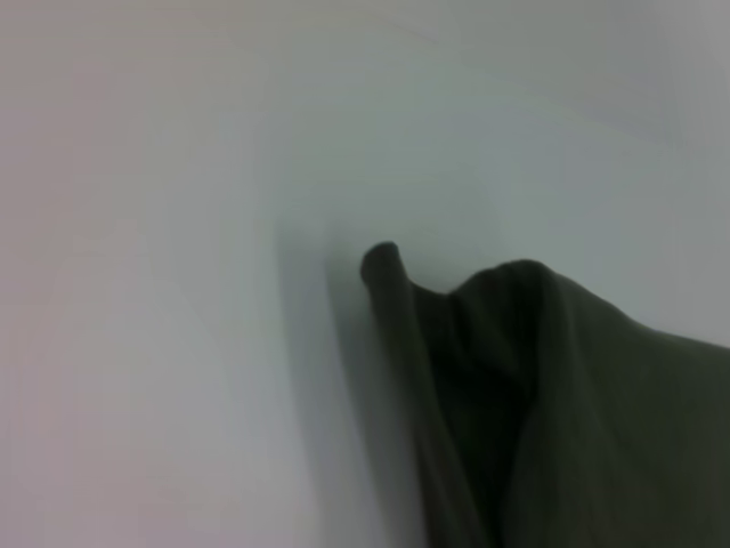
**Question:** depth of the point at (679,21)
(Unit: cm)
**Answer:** 53.5

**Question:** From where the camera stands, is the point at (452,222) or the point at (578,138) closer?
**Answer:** point at (452,222)

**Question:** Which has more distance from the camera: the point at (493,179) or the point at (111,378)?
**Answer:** point at (493,179)

